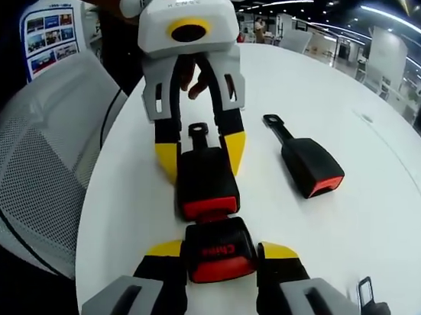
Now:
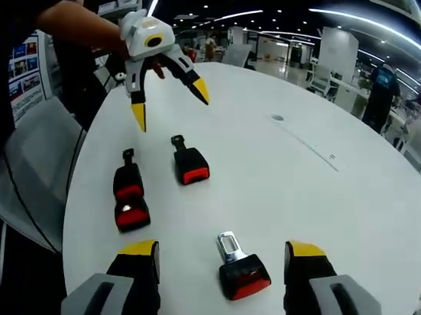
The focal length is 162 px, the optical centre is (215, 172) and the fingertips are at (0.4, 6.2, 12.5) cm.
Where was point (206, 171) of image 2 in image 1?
[337, 183]
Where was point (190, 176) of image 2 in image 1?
[321, 187]
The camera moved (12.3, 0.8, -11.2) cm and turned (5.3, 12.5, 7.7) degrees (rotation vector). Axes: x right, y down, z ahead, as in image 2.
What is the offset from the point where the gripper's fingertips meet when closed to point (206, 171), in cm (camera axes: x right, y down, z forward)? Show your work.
Same point in image 1: (337, 183)
Lens distortion: too large to triangulate
Estimated depth ≈ 28.2 cm
Right of the camera = (x − centre x) × depth ÷ focal length = (206 − 215) × 28.2 ÷ 162 = -1.6 cm
Down from the camera = (y − centre y) × depth ÷ focal length = (171 − 172) × 28.2 ÷ 162 = -0.2 cm
From the fingertips = (right, down, depth) − fingertips = (-1.6, -0.2, 28.2) − (0.4, 6.2, 12.5) = (-2.0, -6.4, 15.7) cm
Between the fingers? no
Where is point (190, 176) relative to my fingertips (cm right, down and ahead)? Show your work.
Same point in image 1: (321, 187)
Lens distortion: too large to triangulate
Estimated depth ≈ 27.5 cm
Right of the camera = (x − centre x) × depth ÷ focal length = (190 − 215) × 27.5 ÷ 162 = -4.2 cm
Down from the camera = (y − centre y) × depth ÷ focal length = (176 − 172) × 27.5 ÷ 162 = 0.7 cm
From the fingertips = (right, down, depth) − fingertips = (-4.2, 0.7, 27.5) − (0.4, 6.2, 12.5) = (-4.6, -5.5, 15.0) cm
Between the fingers? no
